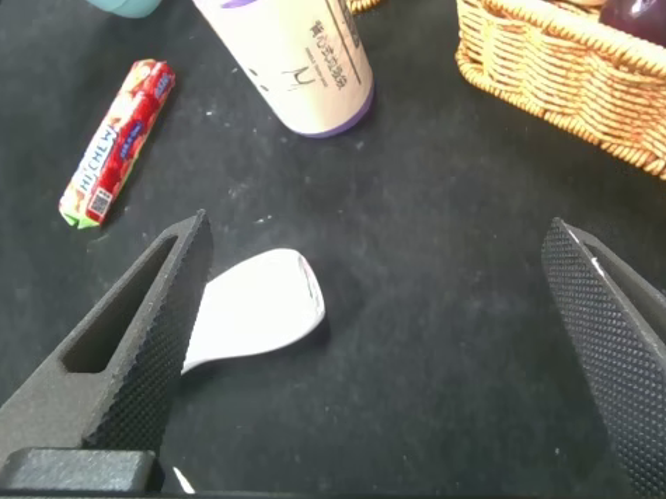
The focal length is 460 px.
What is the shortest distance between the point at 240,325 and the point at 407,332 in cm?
8.4

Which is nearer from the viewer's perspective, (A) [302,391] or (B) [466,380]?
(B) [466,380]

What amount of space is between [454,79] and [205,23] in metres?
0.213

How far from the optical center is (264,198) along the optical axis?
282mm

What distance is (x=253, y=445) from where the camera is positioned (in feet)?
0.752

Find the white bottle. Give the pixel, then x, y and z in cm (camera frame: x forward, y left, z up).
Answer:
(304,60), at (22.6, 1.4, 9.3)

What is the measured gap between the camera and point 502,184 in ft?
0.767

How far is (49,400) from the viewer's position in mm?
73

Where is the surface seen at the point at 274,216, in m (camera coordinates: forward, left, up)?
(0.275, 0.035, 0.020)

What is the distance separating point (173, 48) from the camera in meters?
0.365

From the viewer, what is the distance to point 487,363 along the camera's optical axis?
0.677ft

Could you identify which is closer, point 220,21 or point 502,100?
point 220,21

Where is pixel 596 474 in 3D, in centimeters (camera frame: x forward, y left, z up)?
(17.8, -10.6, -9.0)

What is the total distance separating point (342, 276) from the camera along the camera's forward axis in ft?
0.807

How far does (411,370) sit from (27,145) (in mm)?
362

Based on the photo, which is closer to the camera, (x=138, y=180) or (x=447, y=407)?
(x=447, y=407)

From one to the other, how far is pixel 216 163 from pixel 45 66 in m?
0.236

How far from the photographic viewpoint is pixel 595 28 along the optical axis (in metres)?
0.173
